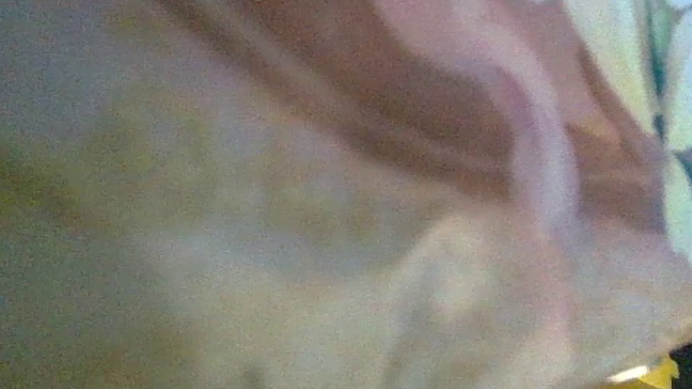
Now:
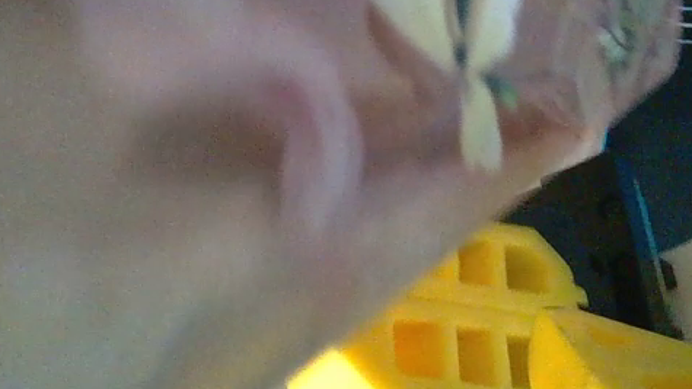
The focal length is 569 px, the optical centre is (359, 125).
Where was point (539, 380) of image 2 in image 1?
moved
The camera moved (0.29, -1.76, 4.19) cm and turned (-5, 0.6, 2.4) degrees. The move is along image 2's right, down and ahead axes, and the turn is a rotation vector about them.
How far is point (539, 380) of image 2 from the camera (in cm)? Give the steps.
In image 1: it moved, so can't triangulate
Depth by eye: about 8.9 cm
